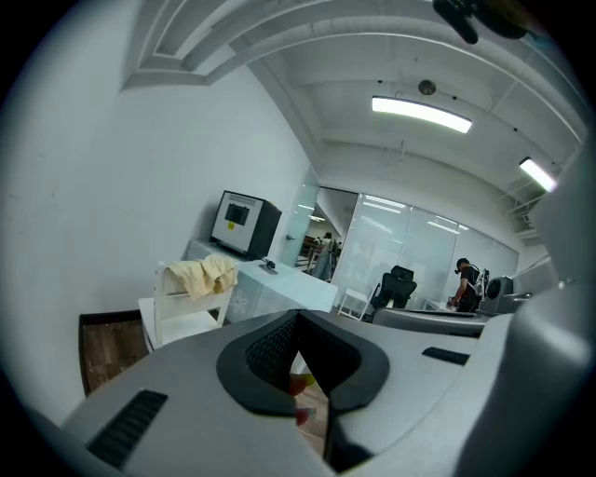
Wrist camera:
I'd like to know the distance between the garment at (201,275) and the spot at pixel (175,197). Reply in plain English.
Approximately 85 cm.
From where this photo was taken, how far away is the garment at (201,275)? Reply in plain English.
It's roughly 44 cm from the lens.
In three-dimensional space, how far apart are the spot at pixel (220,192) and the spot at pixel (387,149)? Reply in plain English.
My estimate is 334 cm.
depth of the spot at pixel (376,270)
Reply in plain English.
Roughly 249 cm from the viewpoint.
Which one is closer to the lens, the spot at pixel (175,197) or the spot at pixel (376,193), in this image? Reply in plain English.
It's the spot at pixel (175,197).
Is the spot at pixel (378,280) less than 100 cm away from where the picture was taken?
no
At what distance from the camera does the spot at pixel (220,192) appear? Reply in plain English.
Around 119 cm.
